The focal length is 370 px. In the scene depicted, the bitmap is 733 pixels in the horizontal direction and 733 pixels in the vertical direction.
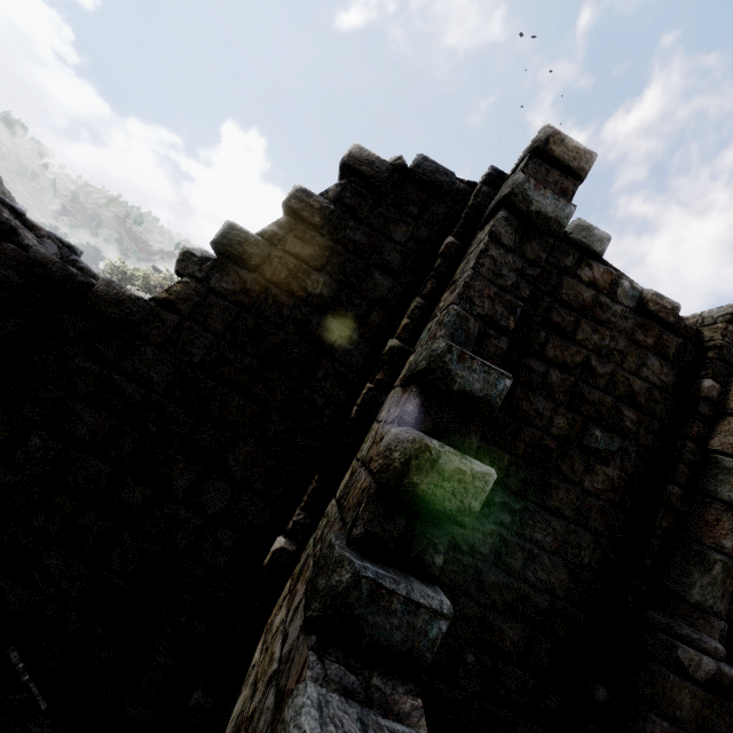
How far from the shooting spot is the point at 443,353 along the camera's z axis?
3.32 meters

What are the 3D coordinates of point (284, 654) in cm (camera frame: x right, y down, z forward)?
(-57, 200, 254)

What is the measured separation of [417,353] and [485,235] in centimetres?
169

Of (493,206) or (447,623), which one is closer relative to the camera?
(447,623)

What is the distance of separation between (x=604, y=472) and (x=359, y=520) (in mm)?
4224

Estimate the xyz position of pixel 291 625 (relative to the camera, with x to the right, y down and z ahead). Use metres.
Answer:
(-0.57, 1.97, 2.79)

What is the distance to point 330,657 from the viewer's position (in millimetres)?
2094

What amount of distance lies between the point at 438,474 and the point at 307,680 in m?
1.41

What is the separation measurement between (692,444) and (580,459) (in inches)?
61.6

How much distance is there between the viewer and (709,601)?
4.40 m

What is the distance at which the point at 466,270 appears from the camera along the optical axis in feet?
13.5

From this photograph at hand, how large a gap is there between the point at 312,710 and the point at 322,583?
736 millimetres

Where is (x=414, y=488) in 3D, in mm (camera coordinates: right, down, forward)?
(340, 872, 2621)

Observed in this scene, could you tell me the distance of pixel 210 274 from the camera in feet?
15.4

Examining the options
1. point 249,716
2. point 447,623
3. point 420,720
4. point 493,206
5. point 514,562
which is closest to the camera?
point 420,720

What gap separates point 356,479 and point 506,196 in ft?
11.5

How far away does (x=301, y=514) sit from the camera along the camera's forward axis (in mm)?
4172

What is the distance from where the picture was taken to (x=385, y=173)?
521cm

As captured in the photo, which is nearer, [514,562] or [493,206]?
[493,206]

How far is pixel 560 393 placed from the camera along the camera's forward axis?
5.23m

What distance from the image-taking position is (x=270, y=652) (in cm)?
297

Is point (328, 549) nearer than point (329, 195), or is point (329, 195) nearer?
point (328, 549)

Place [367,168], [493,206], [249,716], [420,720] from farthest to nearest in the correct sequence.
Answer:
1. [367,168]
2. [493,206]
3. [249,716]
4. [420,720]
